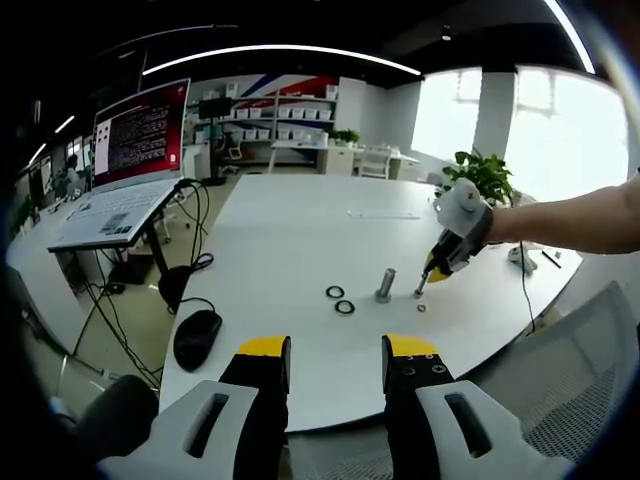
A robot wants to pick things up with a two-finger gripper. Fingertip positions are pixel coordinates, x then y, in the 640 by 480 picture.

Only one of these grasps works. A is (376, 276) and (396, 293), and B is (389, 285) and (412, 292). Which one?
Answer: A

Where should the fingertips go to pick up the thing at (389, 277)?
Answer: [[372, 280], [400, 287]]

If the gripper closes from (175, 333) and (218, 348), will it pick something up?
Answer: Yes

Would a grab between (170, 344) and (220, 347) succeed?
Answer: Yes

